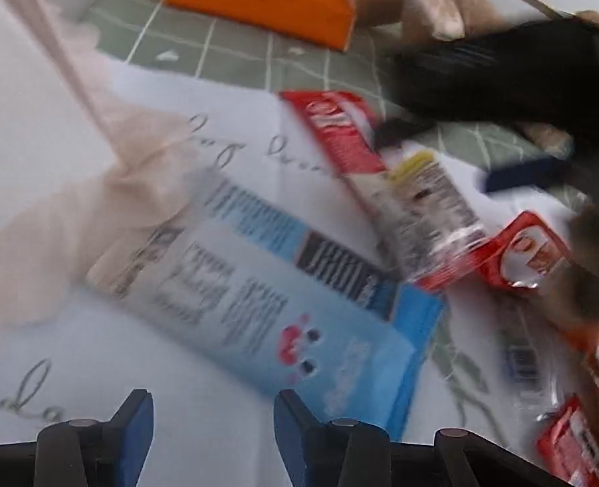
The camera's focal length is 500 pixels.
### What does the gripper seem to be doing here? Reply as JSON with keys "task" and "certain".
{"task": "picking up or sorting packets on a table", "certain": false}

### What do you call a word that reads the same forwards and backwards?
It's called a palindrome, like "level".

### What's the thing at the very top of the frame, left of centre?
It's part of an orange, box-like object, cut off by the top edge.

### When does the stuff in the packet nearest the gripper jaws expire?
Can't tell, no expiry date is readable in the photo.

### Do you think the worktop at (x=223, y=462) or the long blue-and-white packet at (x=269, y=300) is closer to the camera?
The worktop

